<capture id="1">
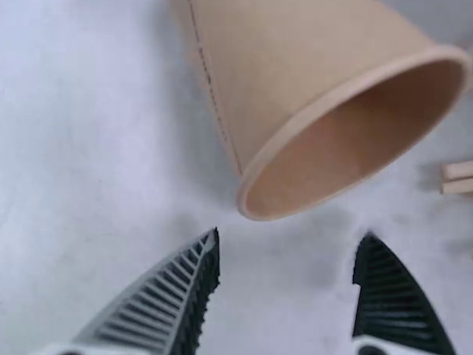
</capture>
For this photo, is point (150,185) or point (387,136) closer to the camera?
Looking at point (150,185) and point (387,136), what sits nearer the lens is point (387,136).

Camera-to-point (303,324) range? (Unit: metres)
Measured from the camera, point (303,324) is 0.150 meters away.

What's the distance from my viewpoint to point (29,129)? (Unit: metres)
The distance between the lens and point (29,129) is 0.168 meters.

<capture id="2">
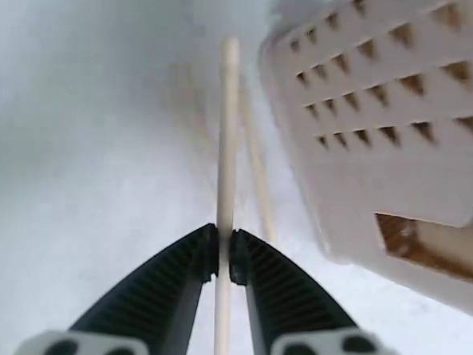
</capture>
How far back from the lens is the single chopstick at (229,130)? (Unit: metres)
The depth of the single chopstick at (229,130) is 0.129 meters.

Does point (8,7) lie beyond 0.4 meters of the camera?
No.

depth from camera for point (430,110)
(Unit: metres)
In camera coordinates, point (430,110) has a depth of 0.124 meters.

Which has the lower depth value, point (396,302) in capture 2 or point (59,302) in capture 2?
In the comparison between point (396,302) in capture 2 and point (59,302) in capture 2, the closer to the camera is point (59,302) in capture 2.

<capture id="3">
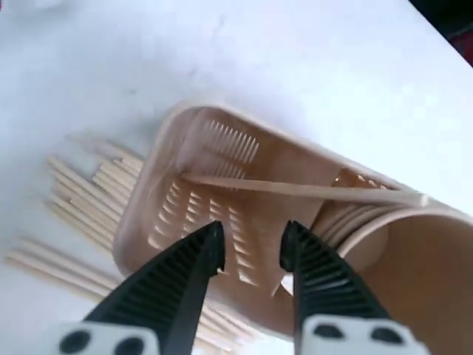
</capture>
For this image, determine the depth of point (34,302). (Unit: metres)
The estimated depth of point (34,302) from the camera is 0.265 meters.

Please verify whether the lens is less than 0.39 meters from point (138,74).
Yes.

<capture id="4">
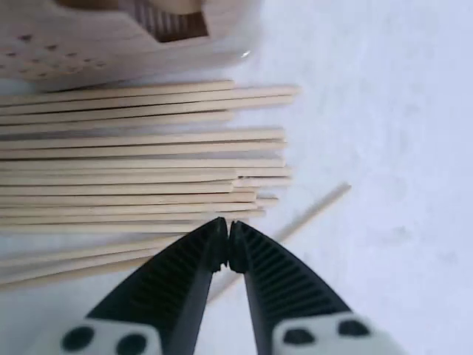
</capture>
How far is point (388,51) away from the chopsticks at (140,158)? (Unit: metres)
A straight line from point (388,51) to the chopsticks at (140,158) would be 0.178 meters long.

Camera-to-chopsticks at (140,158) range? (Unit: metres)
The camera sees the chopsticks at (140,158) at a depth of 0.229 meters.

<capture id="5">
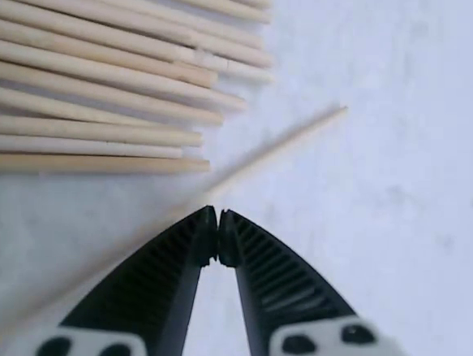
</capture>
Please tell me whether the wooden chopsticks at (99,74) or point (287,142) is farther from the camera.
Of the two, the wooden chopsticks at (99,74) and point (287,142), the farther is point (287,142).

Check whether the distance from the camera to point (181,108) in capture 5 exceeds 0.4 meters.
No.

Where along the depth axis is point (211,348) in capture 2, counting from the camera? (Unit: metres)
The distance from the camera to point (211,348) in capture 2 comes out to 0.224 meters.

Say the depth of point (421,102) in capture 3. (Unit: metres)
Relative to the camera, point (421,102) in capture 3 sits at a depth of 0.371 meters.

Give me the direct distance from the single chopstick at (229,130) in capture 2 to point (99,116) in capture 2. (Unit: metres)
The distance separating the single chopstick at (229,130) in capture 2 and point (99,116) in capture 2 is roughly 0.093 meters.

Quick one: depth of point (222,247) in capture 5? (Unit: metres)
The camera is separated from point (222,247) in capture 5 by 0.130 meters.

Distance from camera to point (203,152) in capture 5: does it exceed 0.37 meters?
No.

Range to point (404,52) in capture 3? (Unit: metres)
The camera depth at point (404,52) in capture 3 is 0.372 meters.

